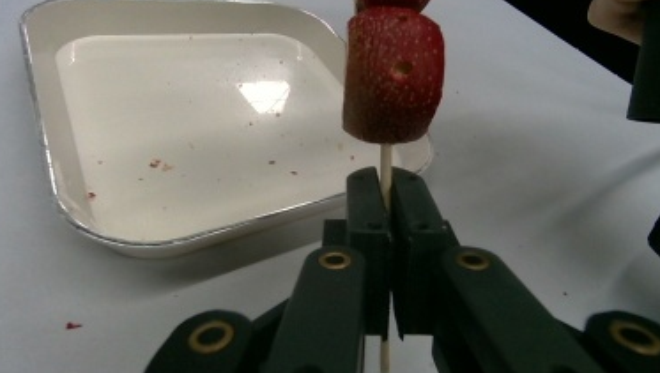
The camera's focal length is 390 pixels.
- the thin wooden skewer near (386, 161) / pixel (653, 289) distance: 179 millimeters
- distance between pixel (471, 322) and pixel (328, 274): 24 millimeters
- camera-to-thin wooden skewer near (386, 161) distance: 89 millimeters
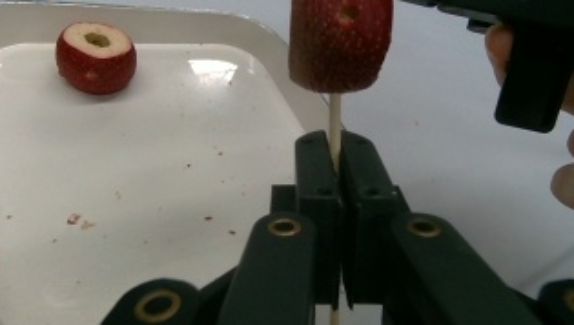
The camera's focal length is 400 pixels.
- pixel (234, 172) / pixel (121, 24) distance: 95 millimeters
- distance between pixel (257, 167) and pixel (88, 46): 85 millimeters
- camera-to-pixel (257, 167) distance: 177 millimeters
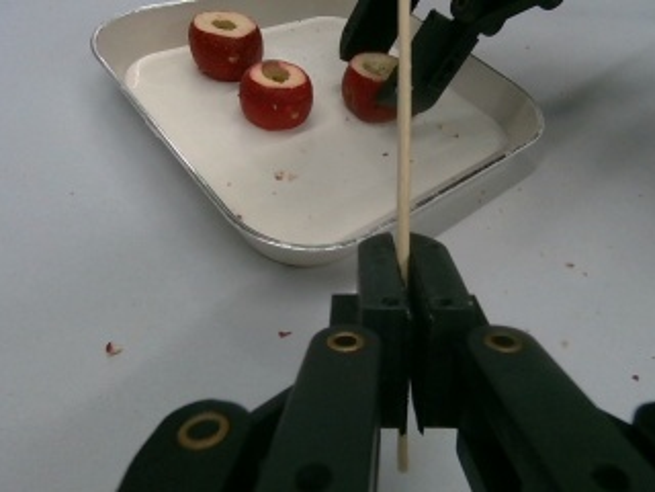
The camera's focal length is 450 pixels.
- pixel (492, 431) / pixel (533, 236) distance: 124 millimeters
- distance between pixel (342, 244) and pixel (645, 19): 355 millimeters
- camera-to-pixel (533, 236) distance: 169 millimeters
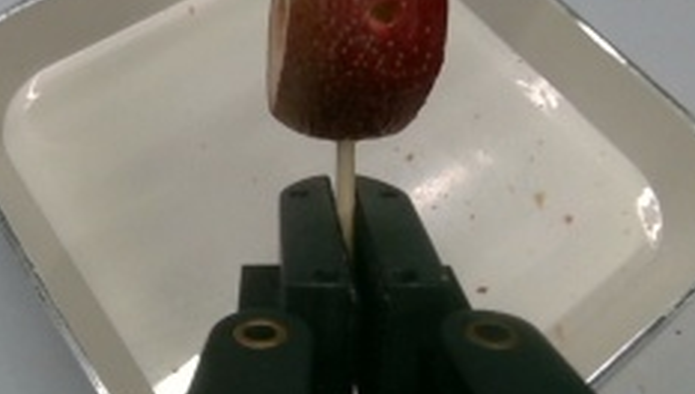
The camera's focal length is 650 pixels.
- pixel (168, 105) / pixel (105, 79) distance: 19 millimeters
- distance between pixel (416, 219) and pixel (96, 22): 120 millimeters
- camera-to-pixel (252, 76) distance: 174 millimeters
